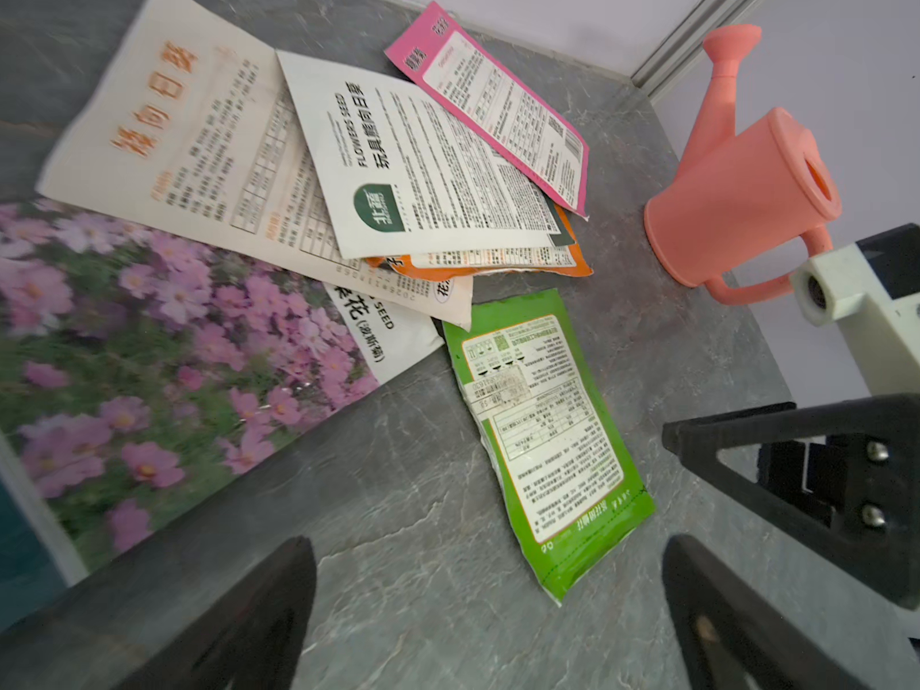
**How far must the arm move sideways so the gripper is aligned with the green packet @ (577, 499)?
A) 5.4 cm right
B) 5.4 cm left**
A) 5.4 cm right

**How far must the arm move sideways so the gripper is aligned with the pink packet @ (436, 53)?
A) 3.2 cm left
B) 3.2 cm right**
A) 3.2 cm left

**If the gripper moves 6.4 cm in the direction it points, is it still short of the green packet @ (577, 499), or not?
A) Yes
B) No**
A) Yes

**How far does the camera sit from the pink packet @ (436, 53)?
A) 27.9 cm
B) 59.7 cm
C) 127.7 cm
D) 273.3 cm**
A) 27.9 cm

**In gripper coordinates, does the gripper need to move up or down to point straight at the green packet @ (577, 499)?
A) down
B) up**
A) down

